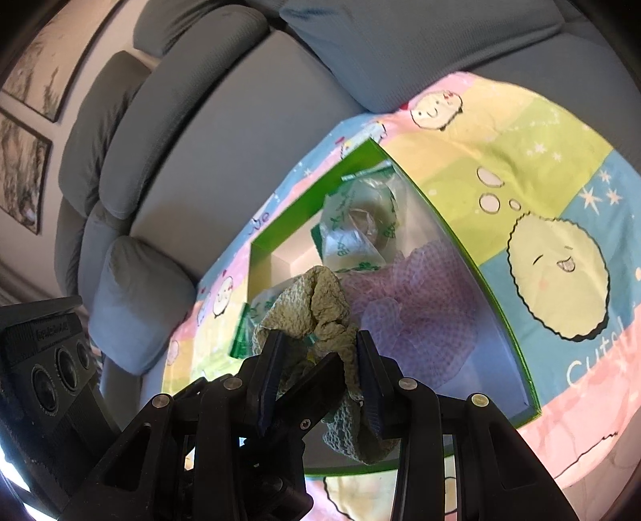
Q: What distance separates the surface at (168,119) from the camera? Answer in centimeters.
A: 44.3
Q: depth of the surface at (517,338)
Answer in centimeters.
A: 13.0
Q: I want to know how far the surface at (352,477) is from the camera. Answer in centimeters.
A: 16.0
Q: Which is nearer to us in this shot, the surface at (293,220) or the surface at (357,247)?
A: surface at (357,247)
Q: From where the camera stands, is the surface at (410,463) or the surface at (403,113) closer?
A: surface at (410,463)
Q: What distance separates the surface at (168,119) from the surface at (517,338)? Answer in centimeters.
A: 74.4
